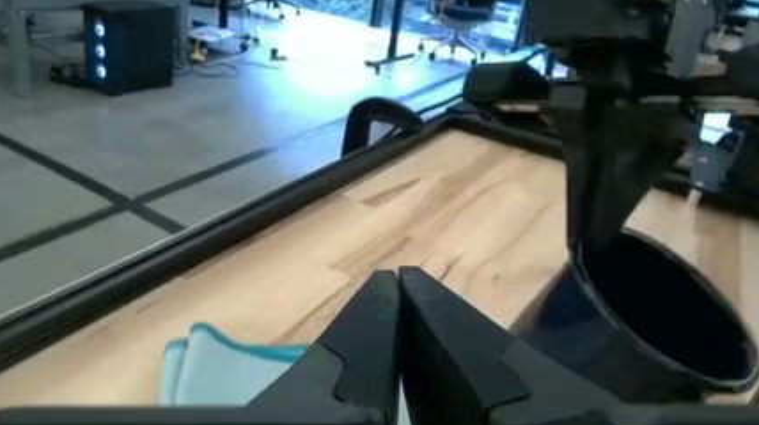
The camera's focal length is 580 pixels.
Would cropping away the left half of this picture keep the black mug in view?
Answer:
yes
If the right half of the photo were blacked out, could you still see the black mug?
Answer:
no
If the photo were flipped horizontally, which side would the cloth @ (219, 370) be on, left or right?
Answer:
right
